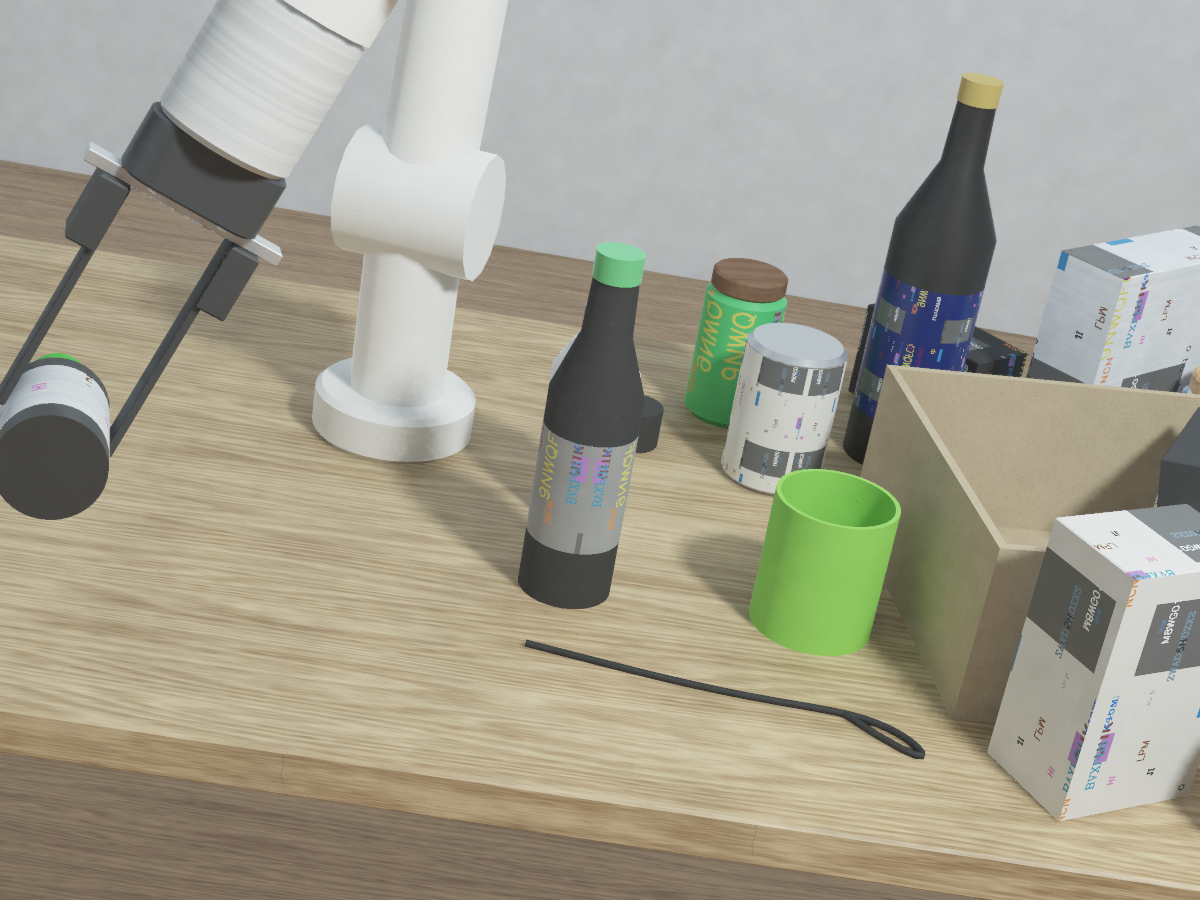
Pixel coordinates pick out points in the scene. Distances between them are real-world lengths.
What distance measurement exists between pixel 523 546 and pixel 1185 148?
2.458 metres

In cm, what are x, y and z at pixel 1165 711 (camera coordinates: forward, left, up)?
(112.5, -32.0, -14.8)

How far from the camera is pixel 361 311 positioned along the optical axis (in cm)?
139.0

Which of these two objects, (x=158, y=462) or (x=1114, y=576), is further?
(x=158, y=462)

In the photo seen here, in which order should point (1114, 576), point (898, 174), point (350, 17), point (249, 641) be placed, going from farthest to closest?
point (898, 174), point (249, 641), point (1114, 576), point (350, 17)

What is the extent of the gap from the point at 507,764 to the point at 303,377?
0.499 m

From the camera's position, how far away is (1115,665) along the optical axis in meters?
1.086

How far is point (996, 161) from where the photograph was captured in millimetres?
3443

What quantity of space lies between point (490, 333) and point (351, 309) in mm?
116

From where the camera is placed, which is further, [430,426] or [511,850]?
[511,850]

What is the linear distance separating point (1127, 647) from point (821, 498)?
264 mm

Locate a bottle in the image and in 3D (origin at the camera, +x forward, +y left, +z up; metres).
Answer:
(54, 439), at (0.849, 0.233, 0.004)

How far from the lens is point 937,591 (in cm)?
125.4

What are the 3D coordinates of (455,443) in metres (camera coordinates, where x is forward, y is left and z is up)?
(1.415, 0.103, 0.005)

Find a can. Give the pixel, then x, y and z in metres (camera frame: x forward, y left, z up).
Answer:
[782, 404], at (1.412, -0.130, 0.032)

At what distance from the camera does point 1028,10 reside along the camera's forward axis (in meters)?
3.329

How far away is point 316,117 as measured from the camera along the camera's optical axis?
861mm

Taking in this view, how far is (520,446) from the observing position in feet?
4.777

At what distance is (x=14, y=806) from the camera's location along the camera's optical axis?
6.377ft
